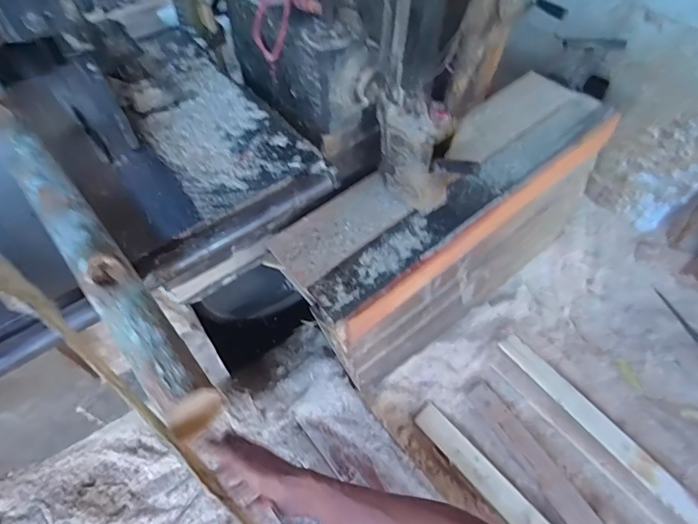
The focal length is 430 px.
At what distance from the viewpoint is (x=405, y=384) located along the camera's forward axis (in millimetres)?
1597

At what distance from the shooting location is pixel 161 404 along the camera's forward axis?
0.555 meters

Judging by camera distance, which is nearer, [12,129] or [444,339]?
[12,129]

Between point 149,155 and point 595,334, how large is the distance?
1.674m

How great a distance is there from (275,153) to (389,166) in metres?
0.327

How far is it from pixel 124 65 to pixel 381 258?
77.6 centimetres

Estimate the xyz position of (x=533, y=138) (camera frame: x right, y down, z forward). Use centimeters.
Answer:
(57.3, -38.3, 131.5)

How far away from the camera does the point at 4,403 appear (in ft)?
2.899

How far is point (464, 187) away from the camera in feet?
3.954

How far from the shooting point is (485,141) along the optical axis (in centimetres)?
133.0

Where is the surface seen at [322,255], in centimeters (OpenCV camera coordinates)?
(-6.7, -1.6, 111.9)

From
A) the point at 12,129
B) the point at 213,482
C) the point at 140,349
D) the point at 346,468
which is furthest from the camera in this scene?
the point at 346,468

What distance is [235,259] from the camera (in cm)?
118.6

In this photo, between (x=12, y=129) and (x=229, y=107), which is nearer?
(x=12, y=129)

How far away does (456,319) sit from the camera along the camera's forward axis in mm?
1587

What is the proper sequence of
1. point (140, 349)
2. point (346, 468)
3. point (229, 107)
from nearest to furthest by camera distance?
point (140, 349), point (229, 107), point (346, 468)

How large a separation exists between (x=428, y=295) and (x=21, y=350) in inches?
37.63

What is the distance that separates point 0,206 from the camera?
84.0 centimetres

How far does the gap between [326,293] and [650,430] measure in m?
1.283

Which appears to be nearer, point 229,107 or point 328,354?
point 229,107

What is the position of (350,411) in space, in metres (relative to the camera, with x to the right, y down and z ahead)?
(0.006, 0.497, 1.417)

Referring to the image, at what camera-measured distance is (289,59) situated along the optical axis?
1.015 metres

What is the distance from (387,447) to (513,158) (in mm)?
970
